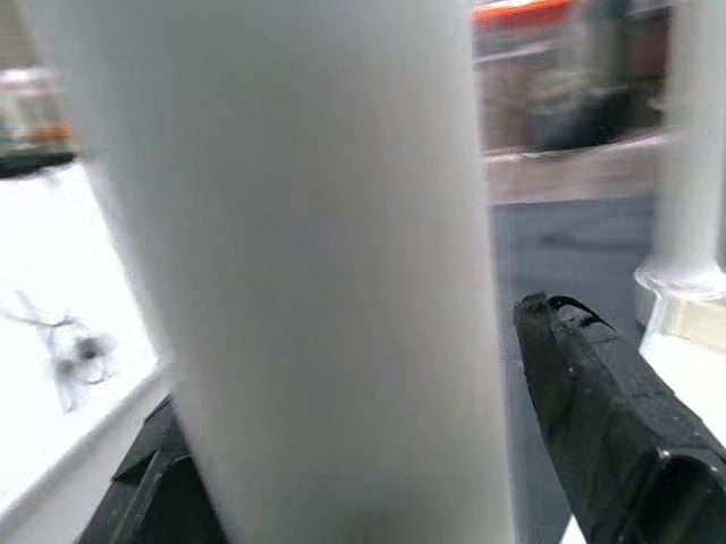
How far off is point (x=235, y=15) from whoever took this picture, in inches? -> about 1.7 in
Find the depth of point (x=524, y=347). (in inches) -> about 3.5 in
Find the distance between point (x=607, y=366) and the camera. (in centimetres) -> about 6.7 cm
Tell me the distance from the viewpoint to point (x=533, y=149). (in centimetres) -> about 86.5 cm
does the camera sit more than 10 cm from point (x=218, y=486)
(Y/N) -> N
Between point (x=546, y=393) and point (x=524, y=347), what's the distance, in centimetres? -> about 1.2 cm
